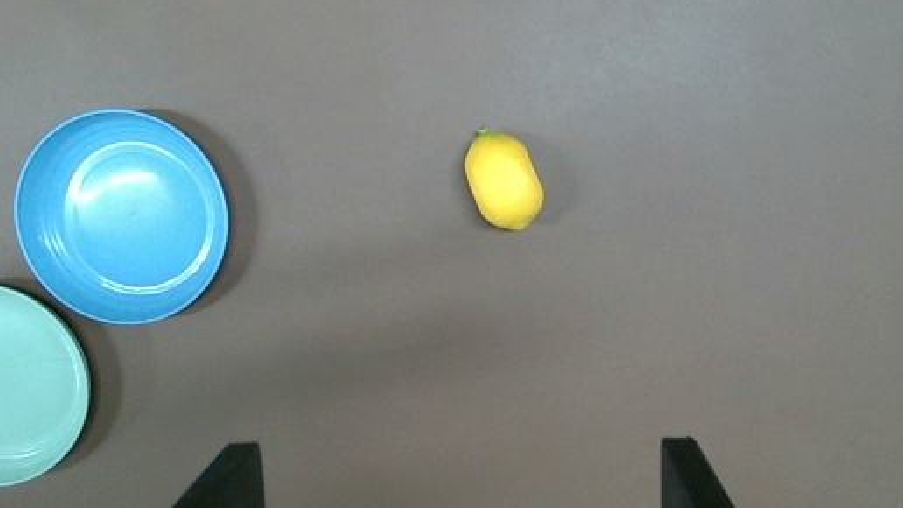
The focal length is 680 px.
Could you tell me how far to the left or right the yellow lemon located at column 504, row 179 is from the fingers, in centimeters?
It's 1.2 centimeters to the right.
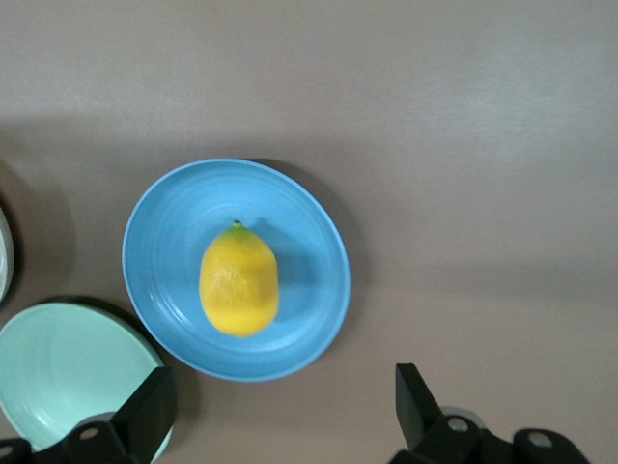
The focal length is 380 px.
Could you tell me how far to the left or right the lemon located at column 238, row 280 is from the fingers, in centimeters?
It's 4.1 centimeters to the left.
